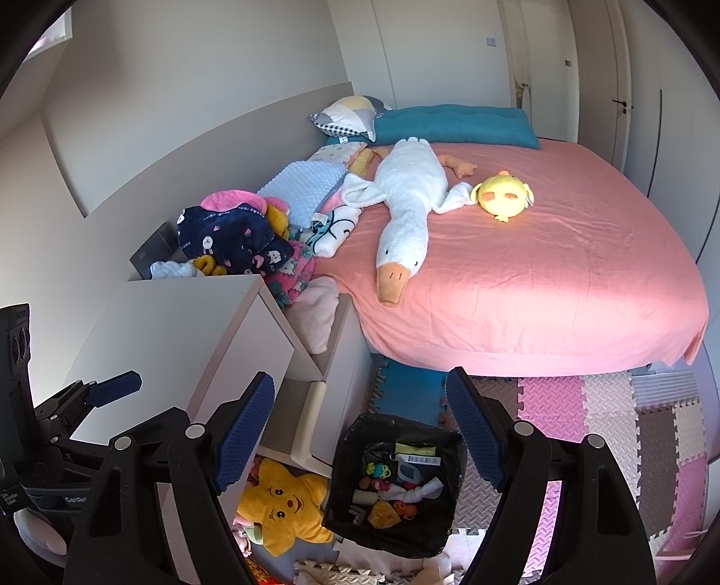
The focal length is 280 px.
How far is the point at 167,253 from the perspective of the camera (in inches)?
26.14

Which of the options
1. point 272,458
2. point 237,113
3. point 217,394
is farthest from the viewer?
point 237,113

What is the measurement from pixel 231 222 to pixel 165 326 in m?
0.328

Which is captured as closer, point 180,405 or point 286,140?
point 180,405

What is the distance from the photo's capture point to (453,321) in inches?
29.58

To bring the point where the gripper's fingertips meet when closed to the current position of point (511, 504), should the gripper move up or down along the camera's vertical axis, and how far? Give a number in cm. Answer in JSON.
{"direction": "down", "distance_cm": 1.6}

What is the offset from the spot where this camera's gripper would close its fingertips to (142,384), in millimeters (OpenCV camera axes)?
(-311, 80, 162)

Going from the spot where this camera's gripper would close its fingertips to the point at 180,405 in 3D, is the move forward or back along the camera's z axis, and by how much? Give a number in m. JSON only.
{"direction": "forward", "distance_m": 0.130}

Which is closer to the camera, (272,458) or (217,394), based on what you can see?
(217,394)

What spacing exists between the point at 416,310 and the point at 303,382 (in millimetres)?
361

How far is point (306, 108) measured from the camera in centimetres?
137.0

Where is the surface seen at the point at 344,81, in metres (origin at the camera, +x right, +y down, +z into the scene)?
(-0.141, -2.018, 1.918)

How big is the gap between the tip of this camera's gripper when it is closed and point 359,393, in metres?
0.806

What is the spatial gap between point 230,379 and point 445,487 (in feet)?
2.292

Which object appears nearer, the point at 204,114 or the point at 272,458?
the point at 272,458

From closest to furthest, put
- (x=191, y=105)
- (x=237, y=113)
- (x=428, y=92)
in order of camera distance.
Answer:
(x=191, y=105) < (x=237, y=113) < (x=428, y=92)

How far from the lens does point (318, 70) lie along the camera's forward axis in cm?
147.1

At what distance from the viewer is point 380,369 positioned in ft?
3.549

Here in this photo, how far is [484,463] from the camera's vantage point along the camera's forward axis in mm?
77

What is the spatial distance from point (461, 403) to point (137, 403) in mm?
398

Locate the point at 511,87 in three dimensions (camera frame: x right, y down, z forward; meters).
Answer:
(1.484, -2.097, 1.765)

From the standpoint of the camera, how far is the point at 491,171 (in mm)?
1075

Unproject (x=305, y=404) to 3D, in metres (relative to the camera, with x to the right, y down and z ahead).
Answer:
(-0.122, 0.227, 0.581)

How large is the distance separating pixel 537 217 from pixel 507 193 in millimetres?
147

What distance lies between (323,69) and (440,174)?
1.546 metres

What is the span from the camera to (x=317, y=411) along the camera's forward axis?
572 mm

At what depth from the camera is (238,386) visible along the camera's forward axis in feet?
1.144
